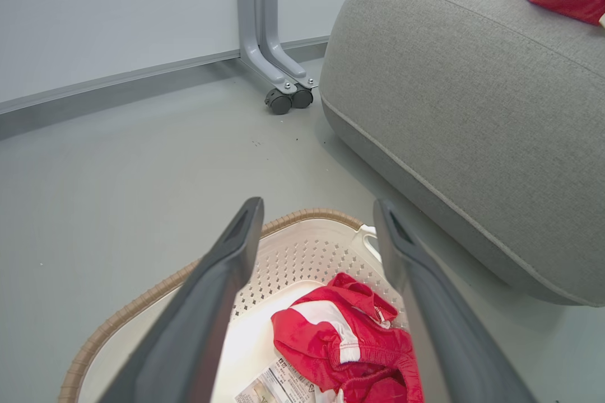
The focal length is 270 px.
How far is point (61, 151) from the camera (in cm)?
49.4
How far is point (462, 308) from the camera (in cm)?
6.4
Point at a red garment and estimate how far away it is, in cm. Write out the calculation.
Pixel: (351, 354)
Edges: (311, 381), (395, 328)
Size in pixels = sqrt((395 - 311)**2 + (381 - 328)**2) = 99 px
Physical size ~ 11.1 cm
Distance = focal length * physical size / size in pixels = 270 * 11.1 / 99 = 30.3 cm
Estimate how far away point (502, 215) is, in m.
0.342
